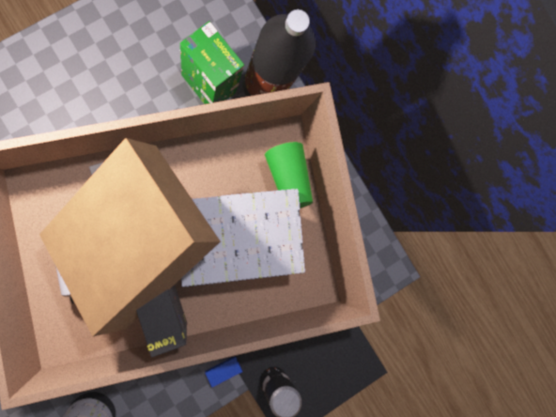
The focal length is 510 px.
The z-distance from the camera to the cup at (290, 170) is 35.3 inches.
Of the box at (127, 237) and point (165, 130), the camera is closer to the box at (127, 237).
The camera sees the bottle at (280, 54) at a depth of 29.2 inches.
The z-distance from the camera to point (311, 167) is 39.5 inches.
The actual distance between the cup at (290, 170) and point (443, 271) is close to 52.7 inches.
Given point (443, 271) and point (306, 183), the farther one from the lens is point (443, 271).
